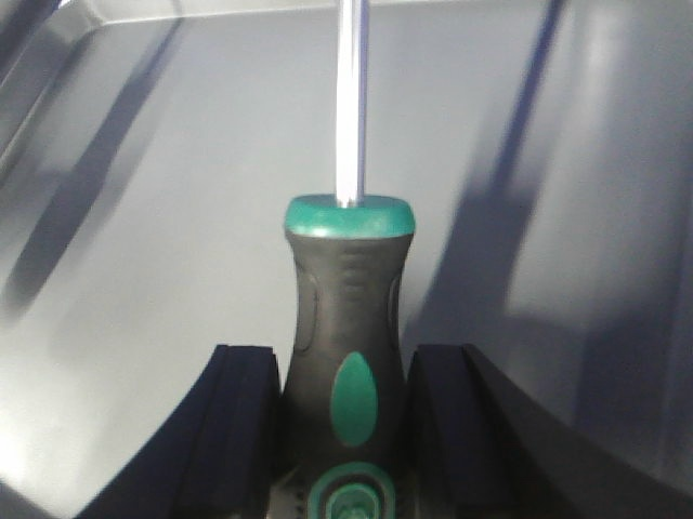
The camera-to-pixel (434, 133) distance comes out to 19 cm.
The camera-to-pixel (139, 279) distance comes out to 21 cm.
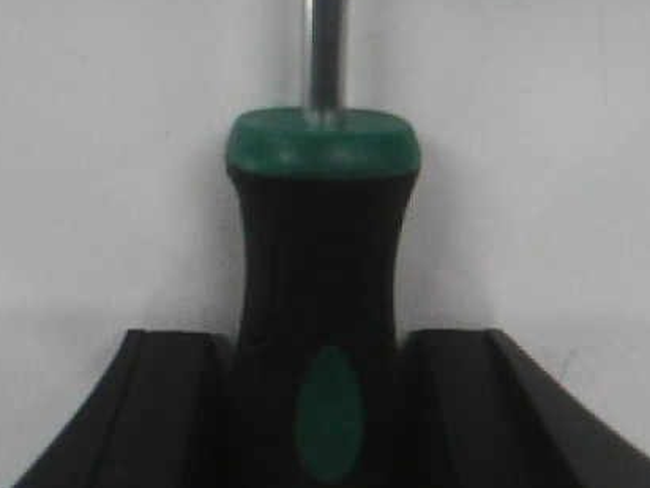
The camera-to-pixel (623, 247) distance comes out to 12 cm.
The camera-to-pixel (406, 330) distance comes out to 13 cm.
